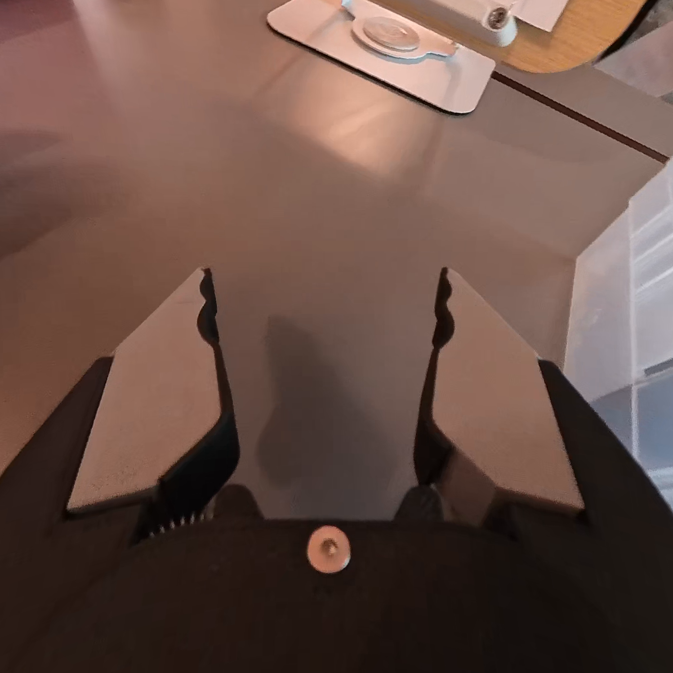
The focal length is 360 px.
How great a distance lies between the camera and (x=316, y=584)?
0.165 ft

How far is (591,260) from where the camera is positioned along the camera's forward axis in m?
0.243

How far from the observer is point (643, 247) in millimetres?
192

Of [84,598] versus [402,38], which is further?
[402,38]

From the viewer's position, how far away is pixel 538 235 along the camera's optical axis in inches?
10.66

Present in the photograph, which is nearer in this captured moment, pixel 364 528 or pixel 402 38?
pixel 364 528

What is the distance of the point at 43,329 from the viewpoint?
16.1 centimetres

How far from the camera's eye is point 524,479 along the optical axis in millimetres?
67

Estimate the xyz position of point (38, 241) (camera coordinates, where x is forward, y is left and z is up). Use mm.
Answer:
(178, 154, 51)

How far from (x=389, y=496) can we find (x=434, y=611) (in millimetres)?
124

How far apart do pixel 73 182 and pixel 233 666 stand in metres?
0.245

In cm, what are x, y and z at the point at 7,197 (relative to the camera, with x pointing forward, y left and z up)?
(18.5, 17.9, 7.7)

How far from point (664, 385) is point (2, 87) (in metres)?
0.397

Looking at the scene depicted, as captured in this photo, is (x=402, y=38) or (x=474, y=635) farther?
(x=402, y=38)

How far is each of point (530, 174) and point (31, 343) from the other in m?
0.368

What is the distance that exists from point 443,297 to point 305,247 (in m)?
0.114

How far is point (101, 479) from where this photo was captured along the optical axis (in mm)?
64

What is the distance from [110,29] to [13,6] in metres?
0.072

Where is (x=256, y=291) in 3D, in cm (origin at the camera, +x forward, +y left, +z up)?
(19.5, 4.4, 2.6)

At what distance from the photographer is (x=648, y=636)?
0.051 meters

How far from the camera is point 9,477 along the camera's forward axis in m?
0.063
